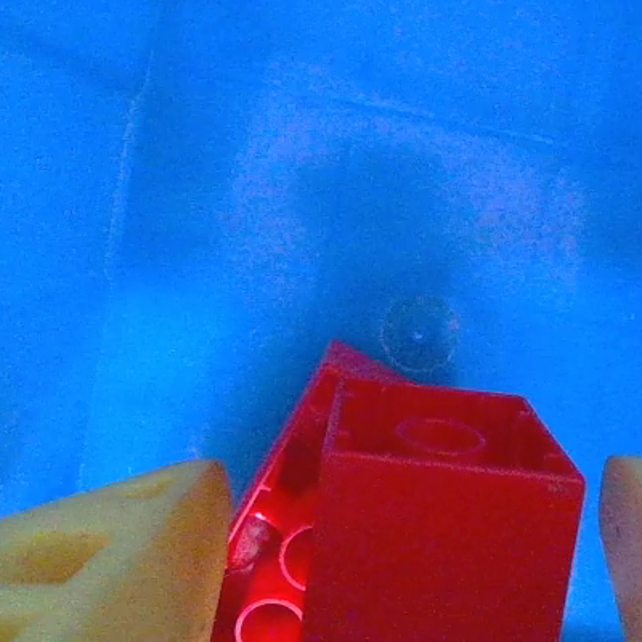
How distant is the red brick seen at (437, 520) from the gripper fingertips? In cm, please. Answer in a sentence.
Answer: Measured at the fingertips, my distance to the red brick seen at (437, 520) is 2.0 cm.
